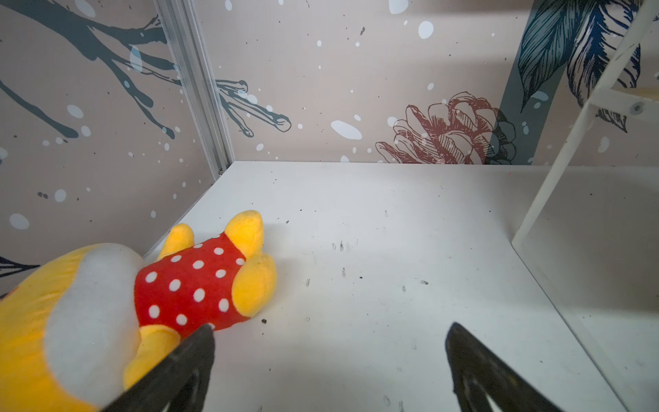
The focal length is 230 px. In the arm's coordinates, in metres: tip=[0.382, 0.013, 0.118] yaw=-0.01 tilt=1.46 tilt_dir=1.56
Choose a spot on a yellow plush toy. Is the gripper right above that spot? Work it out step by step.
Yellow plush toy: at (178, 285)
Spot straight below the gripper: below the picture
Offset right in the picture ~ -0.110 m
Offset up in the picture ~ 0.063 m
Picture right, in the arm's axes = (cos(yaw), sin(yaw)) = (cos(-0.01), sin(-0.01)) = (1.000, -0.010)
Picture up, in the arm's axes = (-sin(yaw), cos(yaw)) = (0.010, 1.000)
Move = offset right * picture right + offset up * picture up = -0.110 * (1.000, -0.010) + 0.063 * (0.010, 1.000) = (-0.109, 0.064) m
Target = tip + move = (0.382, 0.013) + (-0.109, 0.064) = (0.273, 0.077) m
Distance to move = sqrt((-0.109)**2 + 0.064**2) = 0.126 m
Lined up (within 0.02 m)? 0.126 >= 0.02, so no
